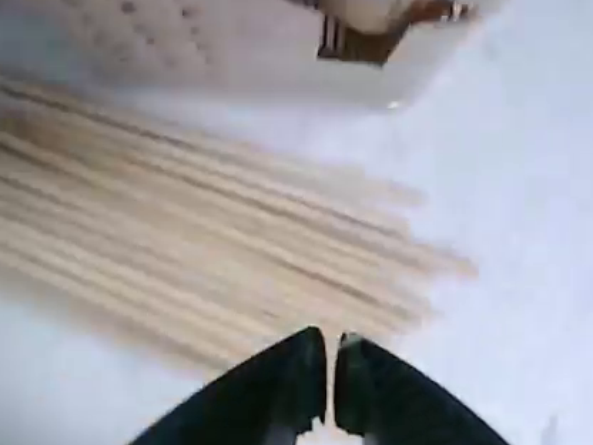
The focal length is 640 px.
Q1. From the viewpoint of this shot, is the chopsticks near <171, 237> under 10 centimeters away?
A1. no

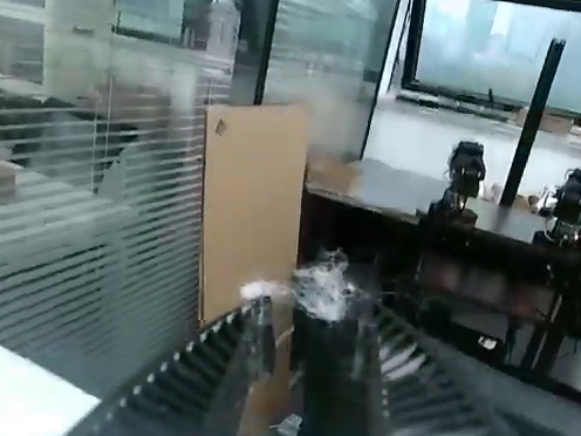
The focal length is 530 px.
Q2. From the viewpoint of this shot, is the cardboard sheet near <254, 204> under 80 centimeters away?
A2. no

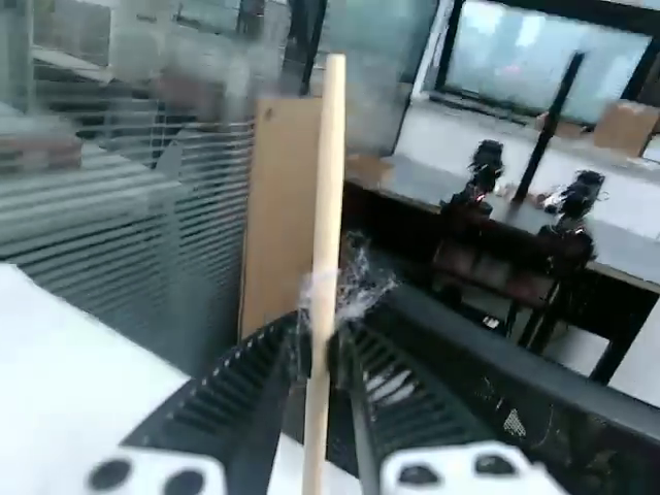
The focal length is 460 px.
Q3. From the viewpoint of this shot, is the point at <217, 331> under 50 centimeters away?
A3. no

